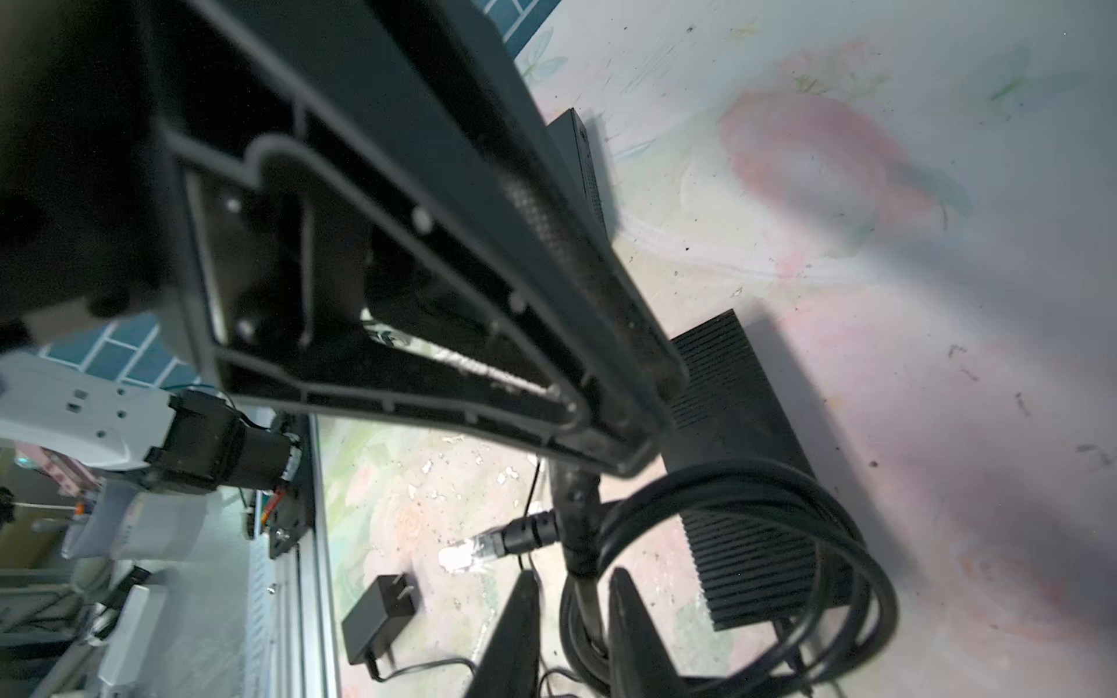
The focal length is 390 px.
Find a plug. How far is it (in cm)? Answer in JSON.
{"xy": [381, 614], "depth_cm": 29.2}
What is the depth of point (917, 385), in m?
0.192
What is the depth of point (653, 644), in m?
0.071
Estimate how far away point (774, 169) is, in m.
0.275
